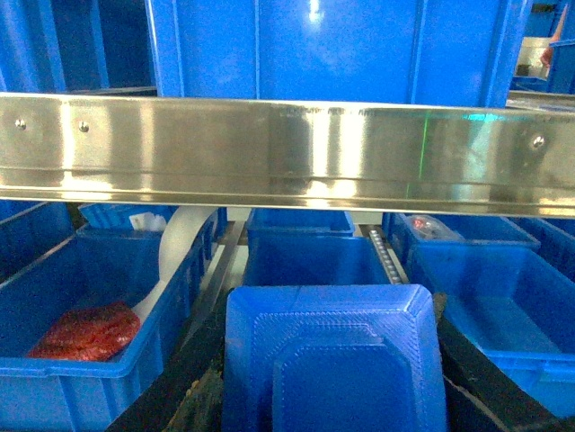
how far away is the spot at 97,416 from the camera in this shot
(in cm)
56.8 centimeters.
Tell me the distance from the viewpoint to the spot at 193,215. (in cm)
96.2 centimeters.
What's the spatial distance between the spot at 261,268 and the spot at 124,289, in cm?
38.9 centimeters.
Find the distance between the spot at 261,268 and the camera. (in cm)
101.9 centimeters.
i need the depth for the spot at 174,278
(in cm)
78.4 centimeters.
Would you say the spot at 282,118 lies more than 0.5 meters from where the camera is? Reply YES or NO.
NO.
